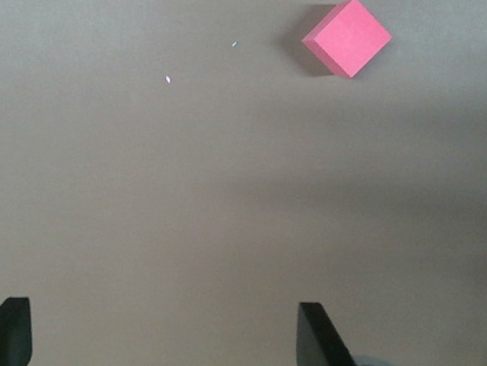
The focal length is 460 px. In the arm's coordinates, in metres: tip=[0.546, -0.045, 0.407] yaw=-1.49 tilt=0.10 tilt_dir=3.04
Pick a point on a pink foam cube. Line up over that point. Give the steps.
Pink foam cube: pixel (347, 39)
Where the gripper would land: (191, 141)
Offset right in the picture ≈ 0.171 m
Offset up in the picture ≈ 0.120 m
Picture right, in the arm's axes = (cos(yaw), sin(yaw)) = (cos(-1.49), sin(-1.49)) = (0.081, -0.997)
Picture up, in the arm's axes = (-sin(yaw), cos(yaw)) = (0.997, 0.081)
Move = offset right × picture right + offset up × picture up = 0.171 × (0.081, -0.997) + 0.120 × (0.997, 0.081) = (0.133, -0.161) m
Target = tip + move = (0.546, -0.045) + (0.133, -0.161) = (0.679, -0.206) m
Length of the move = √(0.133² + (-0.161)²) = 0.209 m
Lined up before moving (within 0.02 m)? 0.209 ≥ 0.02, so no
